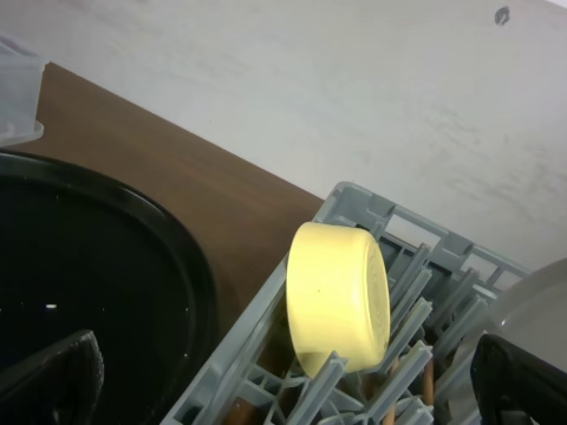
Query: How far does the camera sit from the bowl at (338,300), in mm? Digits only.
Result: 242
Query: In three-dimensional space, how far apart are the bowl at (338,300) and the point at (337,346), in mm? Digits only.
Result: 31
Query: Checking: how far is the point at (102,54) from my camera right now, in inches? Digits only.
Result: 27.2
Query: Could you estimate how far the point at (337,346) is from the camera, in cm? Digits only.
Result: 24.6
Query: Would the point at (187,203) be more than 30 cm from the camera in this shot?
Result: Yep
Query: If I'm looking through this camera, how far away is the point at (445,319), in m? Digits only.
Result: 0.433
